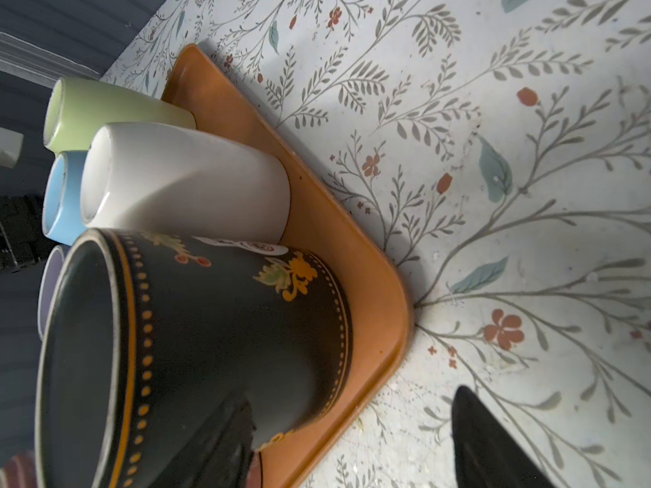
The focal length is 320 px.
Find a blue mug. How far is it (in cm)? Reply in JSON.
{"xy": [63, 226], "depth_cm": 21.0}
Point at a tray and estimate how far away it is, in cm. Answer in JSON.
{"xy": [322, 229], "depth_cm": 20.4}
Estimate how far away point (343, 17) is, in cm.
22.1
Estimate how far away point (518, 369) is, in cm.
13.0
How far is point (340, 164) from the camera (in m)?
0.207
